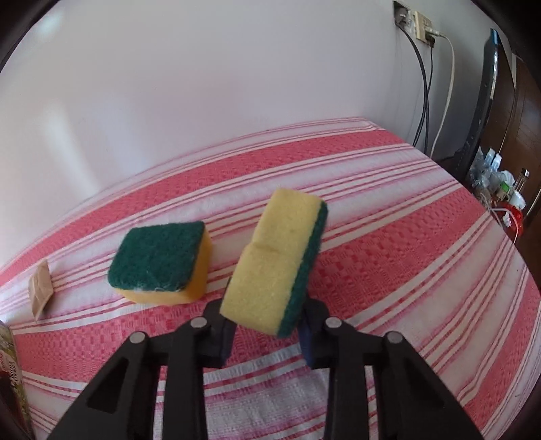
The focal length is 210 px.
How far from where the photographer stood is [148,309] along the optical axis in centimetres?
12.3

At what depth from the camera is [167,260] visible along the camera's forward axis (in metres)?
0.114

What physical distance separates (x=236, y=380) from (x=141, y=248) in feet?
0.332

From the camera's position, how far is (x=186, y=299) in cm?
11.3

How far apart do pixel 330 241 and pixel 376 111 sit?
37.4cm

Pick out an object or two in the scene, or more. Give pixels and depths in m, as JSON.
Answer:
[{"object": "sponge", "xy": [274, 267], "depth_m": 0.074}]

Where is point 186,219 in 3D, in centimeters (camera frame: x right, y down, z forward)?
(-7.0, -1.1, 17.8)

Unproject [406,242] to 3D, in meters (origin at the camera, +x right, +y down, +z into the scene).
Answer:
(0.117, 0.009, 0.141)

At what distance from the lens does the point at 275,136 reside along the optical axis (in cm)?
27.2

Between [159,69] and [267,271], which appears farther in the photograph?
[159,69]

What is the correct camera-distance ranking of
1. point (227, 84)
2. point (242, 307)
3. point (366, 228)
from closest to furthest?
point (242, 307)
point (366, 228)
point (227, 84)

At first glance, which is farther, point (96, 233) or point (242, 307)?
point (96, 233)

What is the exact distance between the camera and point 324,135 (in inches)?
10.56

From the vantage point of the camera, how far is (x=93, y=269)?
0.486ft

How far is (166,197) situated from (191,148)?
0.113 meters

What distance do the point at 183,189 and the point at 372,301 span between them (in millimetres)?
203

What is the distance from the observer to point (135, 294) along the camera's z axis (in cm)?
11.0

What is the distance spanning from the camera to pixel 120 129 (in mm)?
209
